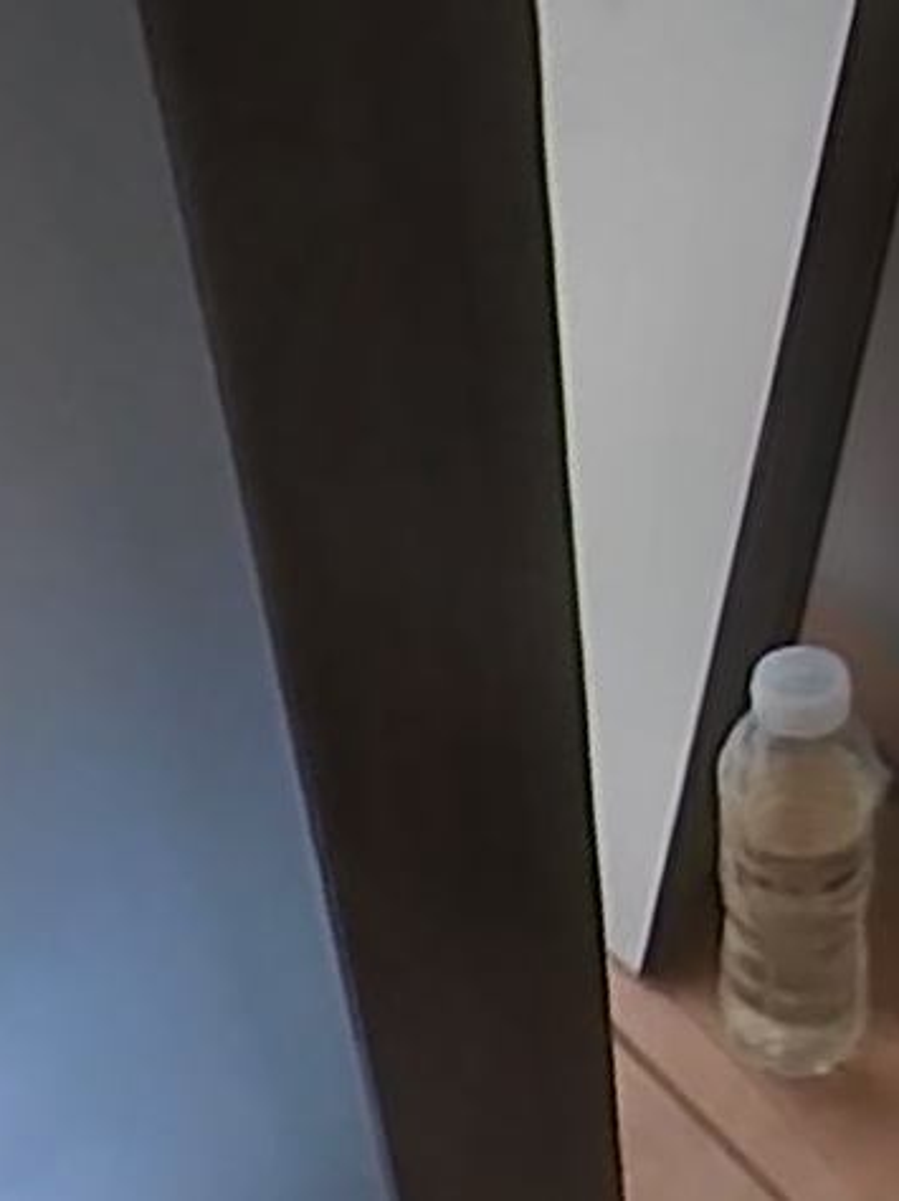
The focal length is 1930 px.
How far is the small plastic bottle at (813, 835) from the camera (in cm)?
69.7
